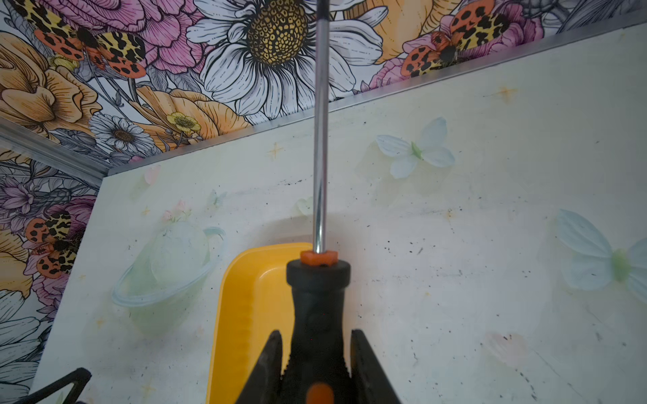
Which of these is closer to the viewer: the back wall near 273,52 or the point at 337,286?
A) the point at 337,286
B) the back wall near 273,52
A
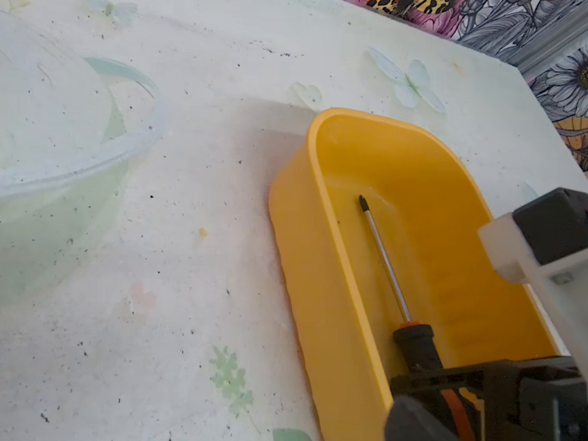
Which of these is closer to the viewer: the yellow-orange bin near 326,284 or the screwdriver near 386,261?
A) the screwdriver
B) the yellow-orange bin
B
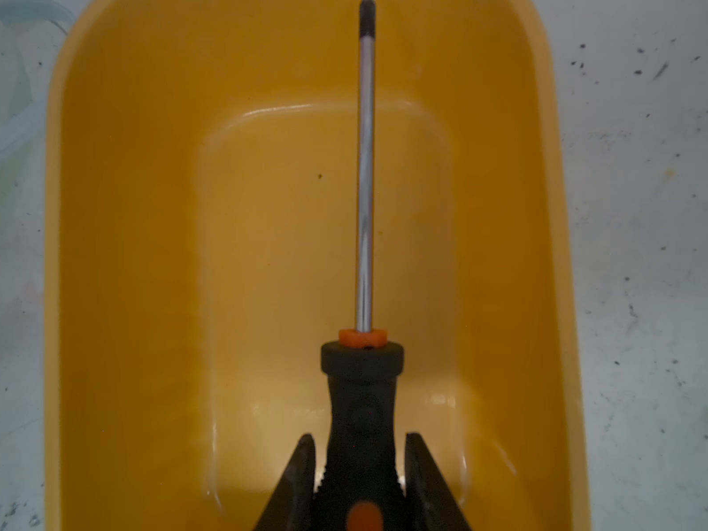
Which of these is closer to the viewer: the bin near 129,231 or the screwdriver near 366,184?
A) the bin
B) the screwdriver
B
